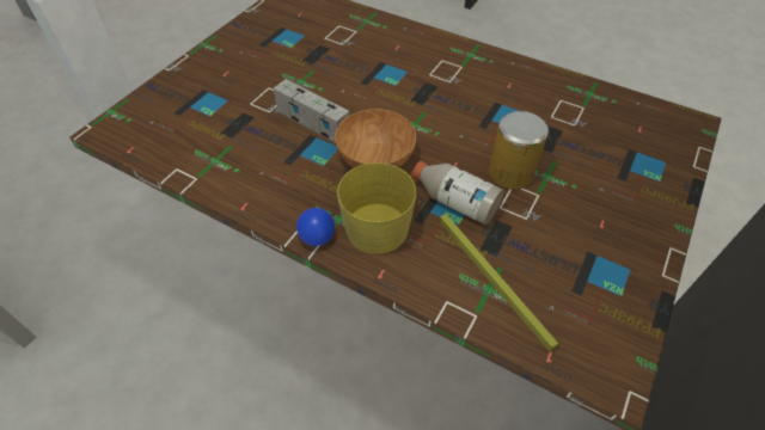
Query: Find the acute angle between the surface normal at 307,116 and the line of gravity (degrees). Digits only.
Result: 90
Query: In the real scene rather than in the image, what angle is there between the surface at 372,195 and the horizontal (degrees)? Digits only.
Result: 83
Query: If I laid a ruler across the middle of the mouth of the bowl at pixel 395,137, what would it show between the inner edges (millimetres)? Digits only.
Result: 131
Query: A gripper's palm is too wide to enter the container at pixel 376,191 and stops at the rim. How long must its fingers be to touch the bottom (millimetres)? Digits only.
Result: 86
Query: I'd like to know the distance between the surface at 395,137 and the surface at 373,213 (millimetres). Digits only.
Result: 163
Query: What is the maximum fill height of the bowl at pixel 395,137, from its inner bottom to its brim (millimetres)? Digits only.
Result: 52
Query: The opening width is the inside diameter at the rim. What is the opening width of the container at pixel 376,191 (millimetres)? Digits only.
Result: 110
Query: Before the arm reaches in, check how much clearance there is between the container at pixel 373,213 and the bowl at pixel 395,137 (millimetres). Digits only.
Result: 30
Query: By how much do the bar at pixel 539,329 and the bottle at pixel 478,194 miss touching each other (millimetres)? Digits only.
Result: 14
